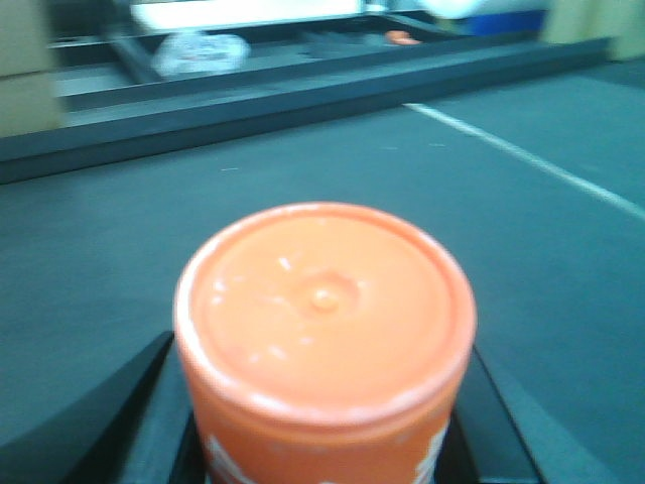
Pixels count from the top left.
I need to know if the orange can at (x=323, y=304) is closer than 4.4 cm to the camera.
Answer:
nope
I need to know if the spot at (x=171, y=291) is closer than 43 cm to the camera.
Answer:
nope
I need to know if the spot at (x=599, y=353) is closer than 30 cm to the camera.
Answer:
nope
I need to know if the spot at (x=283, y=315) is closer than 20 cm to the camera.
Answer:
yep
